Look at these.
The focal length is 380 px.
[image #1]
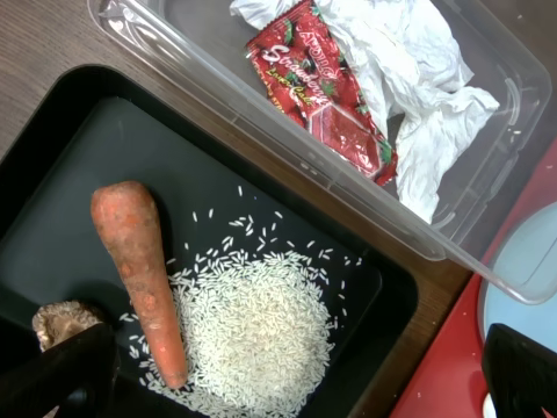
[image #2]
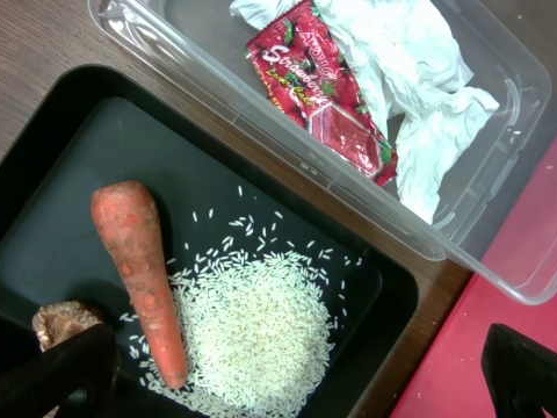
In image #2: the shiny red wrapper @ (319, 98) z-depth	26.0 cm
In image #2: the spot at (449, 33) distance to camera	27.4 cm
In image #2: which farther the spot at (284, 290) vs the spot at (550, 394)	the spot at (284, 290)
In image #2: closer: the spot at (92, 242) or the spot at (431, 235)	the spot at (431, 235)
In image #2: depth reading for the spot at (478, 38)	29.1 cm
